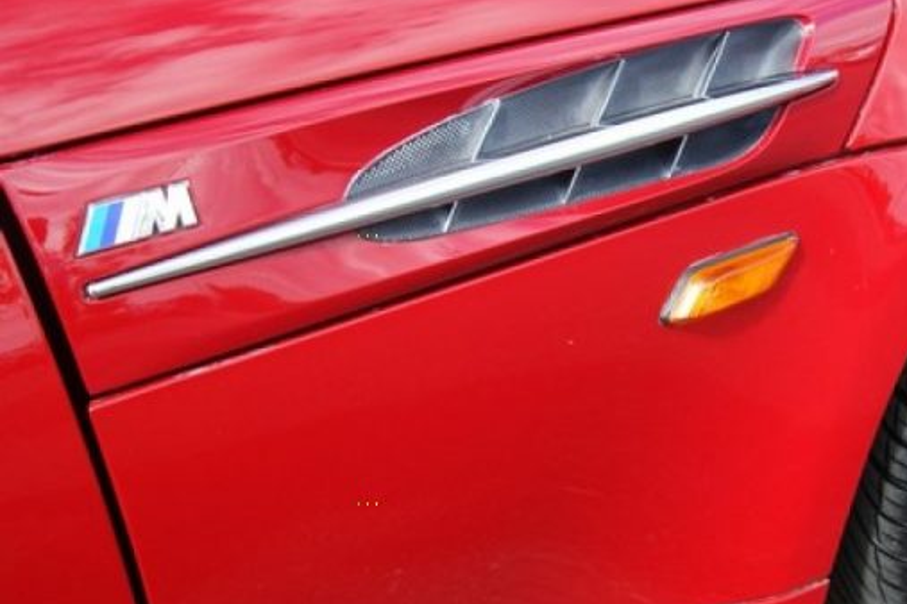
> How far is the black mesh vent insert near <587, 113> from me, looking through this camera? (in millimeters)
1305
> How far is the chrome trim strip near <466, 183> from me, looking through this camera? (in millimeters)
1270
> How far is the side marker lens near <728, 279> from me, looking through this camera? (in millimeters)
1383
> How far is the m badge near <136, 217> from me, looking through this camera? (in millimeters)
1191
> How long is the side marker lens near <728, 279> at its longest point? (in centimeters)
9.6
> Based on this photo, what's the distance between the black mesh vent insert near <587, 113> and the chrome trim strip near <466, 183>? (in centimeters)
8.7
